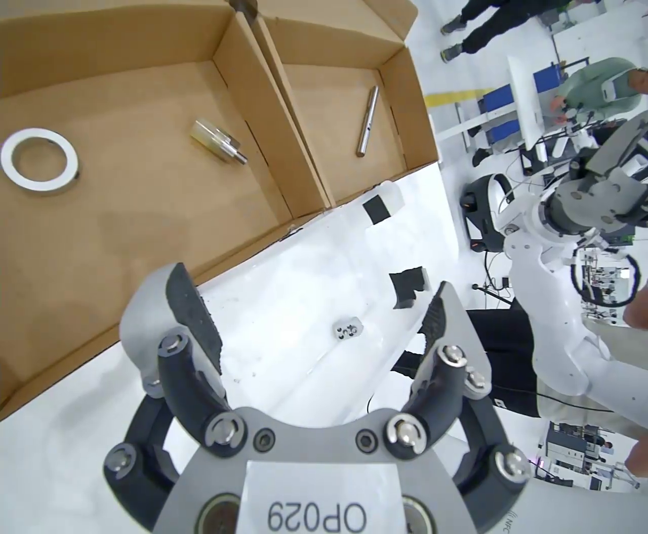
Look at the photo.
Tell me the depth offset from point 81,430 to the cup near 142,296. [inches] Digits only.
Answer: no cup visible
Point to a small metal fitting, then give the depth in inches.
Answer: 218,141, 9.7 inches
